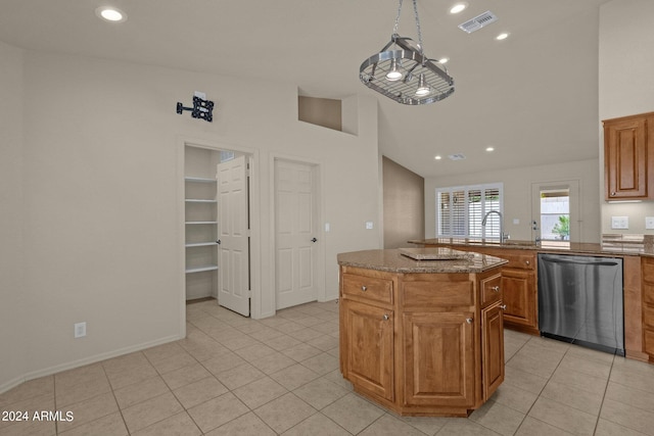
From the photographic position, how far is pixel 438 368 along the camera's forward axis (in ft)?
6.21

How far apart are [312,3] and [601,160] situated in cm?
323

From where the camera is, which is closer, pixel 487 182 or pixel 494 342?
pixel 494 342

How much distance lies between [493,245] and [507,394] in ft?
5.47

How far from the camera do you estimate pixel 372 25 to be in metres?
3.01

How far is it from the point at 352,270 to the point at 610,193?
2856mm

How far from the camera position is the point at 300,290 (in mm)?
4578

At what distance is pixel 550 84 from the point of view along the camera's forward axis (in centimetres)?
475

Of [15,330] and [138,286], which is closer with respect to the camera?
[15,330]

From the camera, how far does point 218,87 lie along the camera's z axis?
3.63 meters

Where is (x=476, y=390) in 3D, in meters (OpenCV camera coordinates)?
(0.89, 1.02, 1.90)

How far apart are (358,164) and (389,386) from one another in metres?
3.65

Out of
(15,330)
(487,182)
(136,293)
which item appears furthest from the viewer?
(487,182)

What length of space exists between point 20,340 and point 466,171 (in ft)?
27.7

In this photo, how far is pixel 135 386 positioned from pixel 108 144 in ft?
6.85

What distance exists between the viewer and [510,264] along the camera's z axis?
3334 mm

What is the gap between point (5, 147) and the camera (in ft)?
8.03

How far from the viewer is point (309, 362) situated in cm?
275

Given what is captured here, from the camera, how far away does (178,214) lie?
11.0ft

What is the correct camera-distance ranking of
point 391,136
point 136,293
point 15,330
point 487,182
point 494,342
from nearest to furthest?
point 494,342 → point 15,330 → point 136,293 → point 391,136 → point 487,182

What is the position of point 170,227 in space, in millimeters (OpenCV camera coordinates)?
(-1611, 94, 3295)

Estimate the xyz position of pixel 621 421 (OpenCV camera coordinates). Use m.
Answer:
(1.75, 1.21, 1.91)
